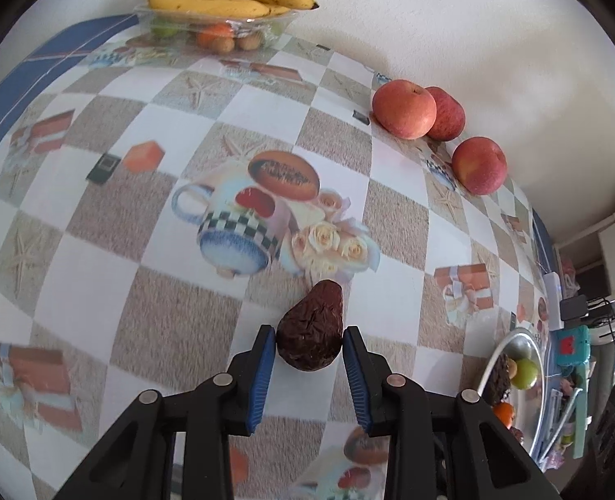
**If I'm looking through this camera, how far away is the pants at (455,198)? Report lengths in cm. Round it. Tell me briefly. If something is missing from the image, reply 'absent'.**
absent

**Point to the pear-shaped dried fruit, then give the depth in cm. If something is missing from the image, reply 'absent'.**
(311,333), 11 centimetres

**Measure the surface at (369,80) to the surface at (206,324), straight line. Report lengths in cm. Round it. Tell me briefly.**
Straight line: 36 centimetres.

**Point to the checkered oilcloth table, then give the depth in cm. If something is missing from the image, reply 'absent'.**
(96,264), 11 centimetres

